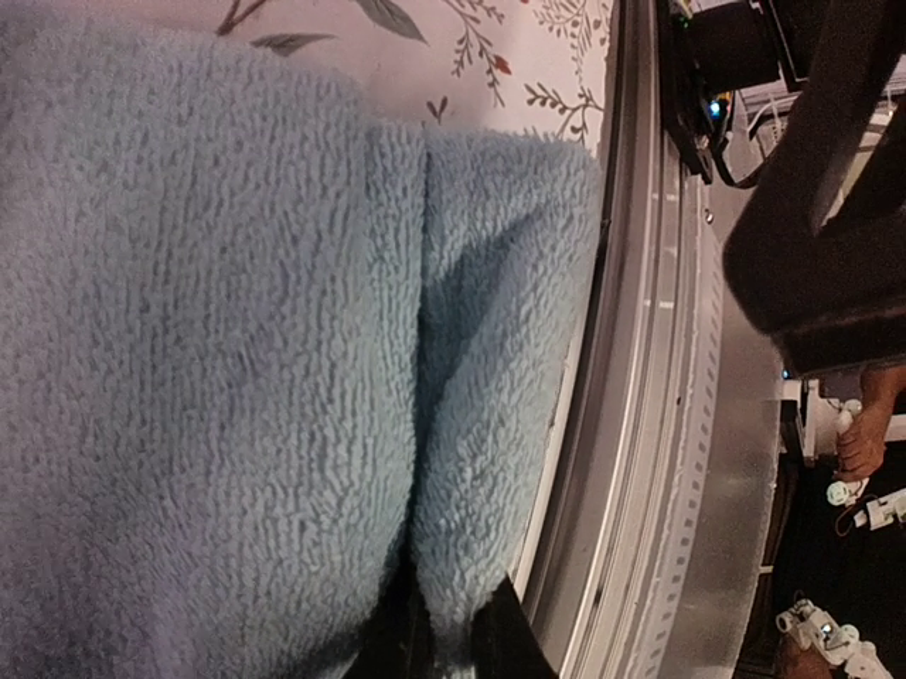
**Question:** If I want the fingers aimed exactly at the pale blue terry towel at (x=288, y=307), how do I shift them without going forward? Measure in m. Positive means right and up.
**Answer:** [-0.024, +0.061]

